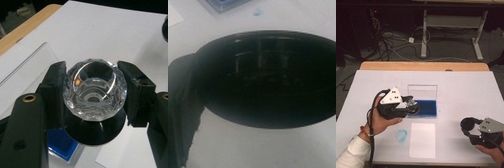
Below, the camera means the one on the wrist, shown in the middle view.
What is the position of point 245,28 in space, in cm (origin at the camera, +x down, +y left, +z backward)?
(-5.1, 0.6, -23.6)

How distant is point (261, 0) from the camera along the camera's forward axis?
0.862 feet

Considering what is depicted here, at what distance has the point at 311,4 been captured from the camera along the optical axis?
0.277 meters

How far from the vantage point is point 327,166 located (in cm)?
18.1

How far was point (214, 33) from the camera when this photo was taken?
0.735 ft

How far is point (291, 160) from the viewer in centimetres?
17.8

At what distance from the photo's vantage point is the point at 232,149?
17.2 cm

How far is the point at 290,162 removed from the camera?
0.579ft

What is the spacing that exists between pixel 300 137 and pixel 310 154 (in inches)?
0.51

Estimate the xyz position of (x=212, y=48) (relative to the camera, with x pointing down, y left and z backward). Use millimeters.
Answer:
(-12, 14, -91)

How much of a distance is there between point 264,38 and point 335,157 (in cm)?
12.5

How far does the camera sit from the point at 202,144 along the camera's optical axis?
0.558ft

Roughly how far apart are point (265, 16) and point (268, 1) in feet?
0.075

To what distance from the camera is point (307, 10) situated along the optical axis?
270 mm

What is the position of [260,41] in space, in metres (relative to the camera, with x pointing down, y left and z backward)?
(-0.015, -0.003, -0.095)
